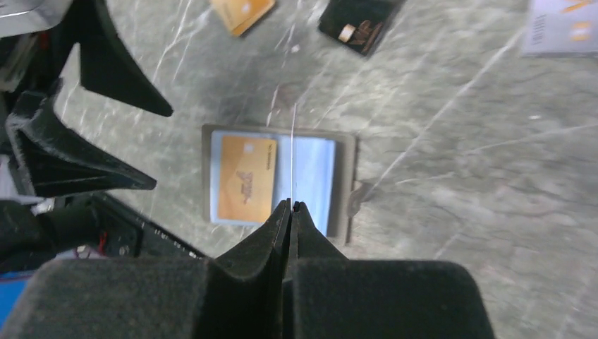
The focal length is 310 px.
Q: Toward which side of the frame must the black card located at (x=354, y=19) be moved to get to the orange card located at (x=247, y=159)? Say left or right. Return JSON.
A: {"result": "left"}
Q: Vertically in the image, from the black card located at (x=354, y=19) to the orange card located at (x=247, y=159): up or down? Return JSON.
A: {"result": "down"}
Q: Is the orange card located at (x=247, y=159) narrow enough to fit in the gripper, which opens to 10 cm? Return JSON.
A: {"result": true}
